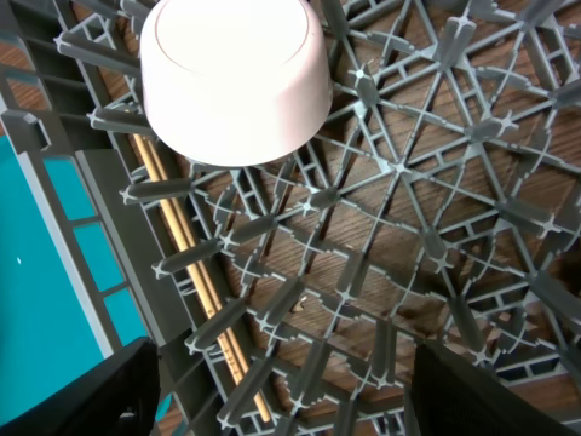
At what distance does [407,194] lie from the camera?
0.930 ft

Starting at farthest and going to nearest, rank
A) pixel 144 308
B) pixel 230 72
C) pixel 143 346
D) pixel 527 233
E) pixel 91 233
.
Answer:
1. pixel 91 233
2. pixel 144 308
3. pixel 527 233
4. pixel 230 72
5. pixel 143 346

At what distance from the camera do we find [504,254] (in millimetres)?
271

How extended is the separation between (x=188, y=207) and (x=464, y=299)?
22.0 cm

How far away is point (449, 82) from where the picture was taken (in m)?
0.262

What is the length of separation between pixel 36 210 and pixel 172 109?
26.0 centimetres

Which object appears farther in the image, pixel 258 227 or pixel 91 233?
pixel 91 233

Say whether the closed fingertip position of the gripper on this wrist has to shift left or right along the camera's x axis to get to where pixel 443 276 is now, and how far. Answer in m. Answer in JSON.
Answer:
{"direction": "right", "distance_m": 0.111}

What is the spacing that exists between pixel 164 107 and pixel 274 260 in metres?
0.156

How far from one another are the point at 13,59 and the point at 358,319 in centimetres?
39.7

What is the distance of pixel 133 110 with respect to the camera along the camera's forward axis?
32.1cm

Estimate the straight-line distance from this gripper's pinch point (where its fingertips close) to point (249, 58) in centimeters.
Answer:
15.0

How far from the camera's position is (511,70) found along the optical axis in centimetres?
25.1

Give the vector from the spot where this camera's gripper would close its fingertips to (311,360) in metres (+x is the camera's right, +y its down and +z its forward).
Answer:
(0.017, 0.066, 0.182)

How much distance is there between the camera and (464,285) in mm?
280

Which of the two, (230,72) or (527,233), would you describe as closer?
(230,72)

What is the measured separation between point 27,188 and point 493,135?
1.333 ft

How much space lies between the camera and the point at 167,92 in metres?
0.202

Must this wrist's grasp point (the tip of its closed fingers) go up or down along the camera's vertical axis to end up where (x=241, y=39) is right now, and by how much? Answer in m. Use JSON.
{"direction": "up", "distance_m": 0.124}

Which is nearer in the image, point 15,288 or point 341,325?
point 341,325

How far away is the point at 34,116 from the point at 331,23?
216 millimetres

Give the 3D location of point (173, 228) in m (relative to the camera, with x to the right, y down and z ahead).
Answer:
(-0.091, 0.008, 0.305)

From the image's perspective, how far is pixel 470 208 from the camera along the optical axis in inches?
10.74

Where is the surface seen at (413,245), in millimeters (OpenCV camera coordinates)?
(90, 20, 290)

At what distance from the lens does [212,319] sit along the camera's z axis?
11.00 inches

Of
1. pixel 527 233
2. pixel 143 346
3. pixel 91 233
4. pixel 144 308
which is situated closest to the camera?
pixel 143 346

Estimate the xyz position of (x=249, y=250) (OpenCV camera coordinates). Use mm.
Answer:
(-33, 26, 323)
